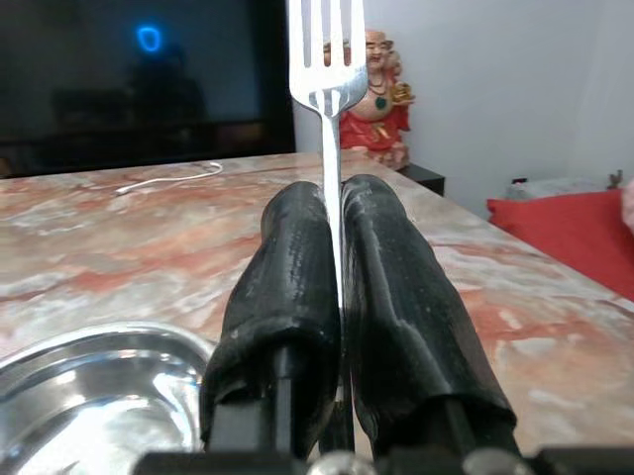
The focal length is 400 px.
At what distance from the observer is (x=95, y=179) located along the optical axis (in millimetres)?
781

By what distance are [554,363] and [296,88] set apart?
0.909 ft

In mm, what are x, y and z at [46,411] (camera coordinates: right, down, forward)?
(-147, 100, 217)

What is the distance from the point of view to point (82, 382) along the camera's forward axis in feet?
0.752

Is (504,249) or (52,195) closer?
(504,249)

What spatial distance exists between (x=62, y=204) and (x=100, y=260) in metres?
0.269

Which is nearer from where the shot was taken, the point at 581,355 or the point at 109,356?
the point at 109,356

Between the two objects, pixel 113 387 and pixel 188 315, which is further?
pixel 188 315

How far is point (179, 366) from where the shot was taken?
0.230m

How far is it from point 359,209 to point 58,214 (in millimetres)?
647

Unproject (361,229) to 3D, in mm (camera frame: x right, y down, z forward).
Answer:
(9, 0, 77)

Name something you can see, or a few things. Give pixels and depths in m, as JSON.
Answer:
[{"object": "fork", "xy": [331, 84], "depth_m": 0.114}]

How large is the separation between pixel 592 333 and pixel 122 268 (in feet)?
1.456

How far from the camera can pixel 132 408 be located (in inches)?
8.88

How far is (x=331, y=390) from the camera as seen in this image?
2.86 inches

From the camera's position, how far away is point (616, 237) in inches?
32.47

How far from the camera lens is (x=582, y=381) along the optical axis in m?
0.262

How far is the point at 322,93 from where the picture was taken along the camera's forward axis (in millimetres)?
114
